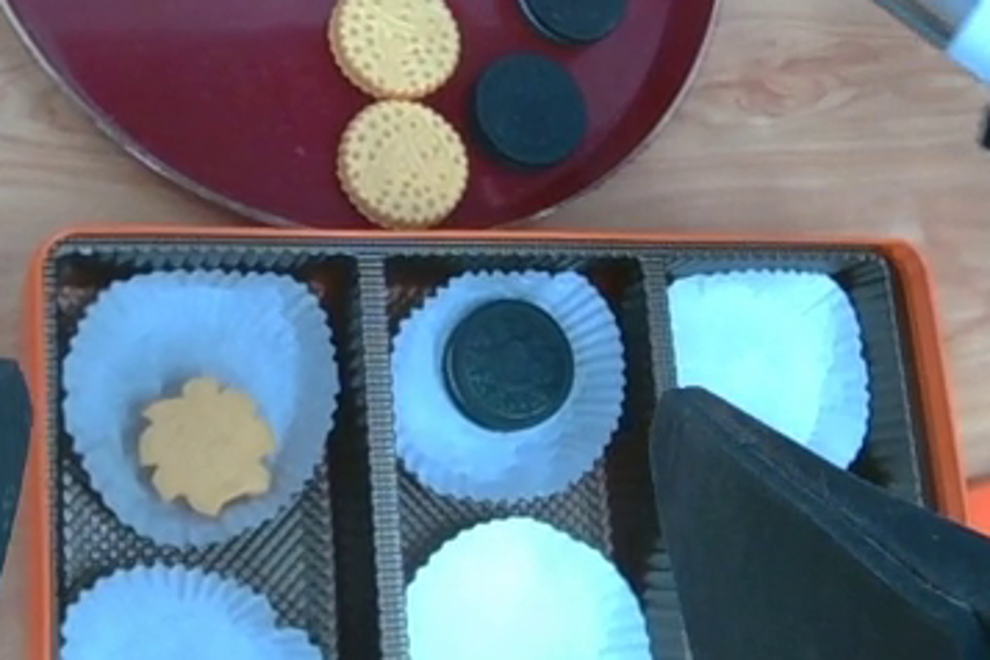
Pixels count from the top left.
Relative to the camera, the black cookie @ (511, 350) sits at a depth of 42.5 centimetres.
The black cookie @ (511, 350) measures 4.7 centimetres across.
